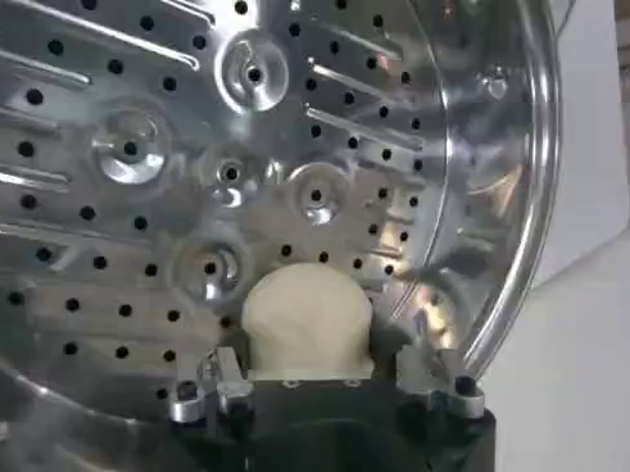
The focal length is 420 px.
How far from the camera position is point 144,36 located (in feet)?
0.618

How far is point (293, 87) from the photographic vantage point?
0.735 ft

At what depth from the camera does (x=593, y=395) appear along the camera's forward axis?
39.8cm

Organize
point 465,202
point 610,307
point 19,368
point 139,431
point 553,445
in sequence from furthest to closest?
point 610,307
point 553,445
point 465,202
point 139,431
point 19,368

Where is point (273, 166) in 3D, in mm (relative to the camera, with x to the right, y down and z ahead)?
(-23, -38, 227)

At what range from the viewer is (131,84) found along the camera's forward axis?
0.623 feet

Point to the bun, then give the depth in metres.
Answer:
(306, 318), 0.195 metres

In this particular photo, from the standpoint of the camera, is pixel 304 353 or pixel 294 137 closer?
pixel 304 353

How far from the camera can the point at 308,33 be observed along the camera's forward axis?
22.2 centimetres

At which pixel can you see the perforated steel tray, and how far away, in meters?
[122, 167], 0.195 meters

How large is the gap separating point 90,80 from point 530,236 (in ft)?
0.733

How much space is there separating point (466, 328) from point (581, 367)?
0.287 m

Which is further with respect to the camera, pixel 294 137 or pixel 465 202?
pixel 465 202

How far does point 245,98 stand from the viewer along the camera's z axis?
21.4 centimetres

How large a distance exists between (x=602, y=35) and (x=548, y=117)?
1.443 ft

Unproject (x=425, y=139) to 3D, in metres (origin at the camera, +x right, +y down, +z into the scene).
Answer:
(0.068, -0.060, 0.263)

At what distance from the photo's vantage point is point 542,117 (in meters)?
0.204

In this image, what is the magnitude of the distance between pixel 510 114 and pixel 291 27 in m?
0.121

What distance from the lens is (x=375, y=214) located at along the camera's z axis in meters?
0.258
